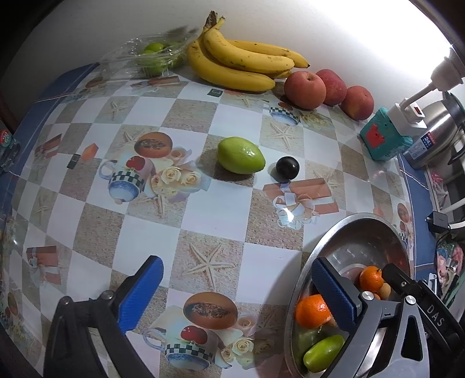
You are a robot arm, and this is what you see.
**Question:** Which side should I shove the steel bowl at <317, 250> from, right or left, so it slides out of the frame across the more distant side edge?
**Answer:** right

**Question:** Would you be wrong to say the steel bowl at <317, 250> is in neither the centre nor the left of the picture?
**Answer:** no

